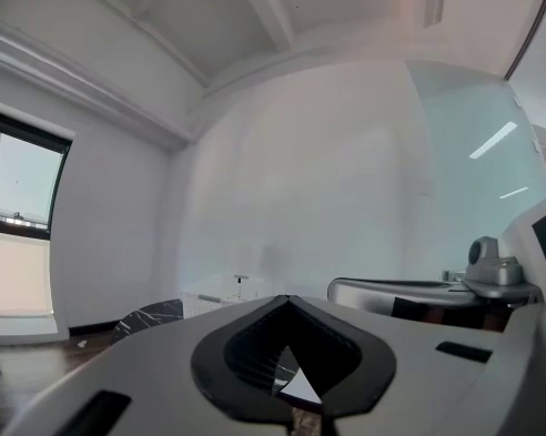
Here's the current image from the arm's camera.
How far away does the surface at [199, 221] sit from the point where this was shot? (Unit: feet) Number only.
4.4
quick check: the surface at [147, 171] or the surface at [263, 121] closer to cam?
surface at [263, 121]
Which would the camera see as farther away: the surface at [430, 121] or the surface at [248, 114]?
surface at [248, 114]
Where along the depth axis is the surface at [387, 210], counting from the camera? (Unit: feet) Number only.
2.4
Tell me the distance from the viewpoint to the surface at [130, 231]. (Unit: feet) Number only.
4.6
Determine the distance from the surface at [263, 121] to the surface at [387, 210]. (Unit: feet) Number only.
3.5
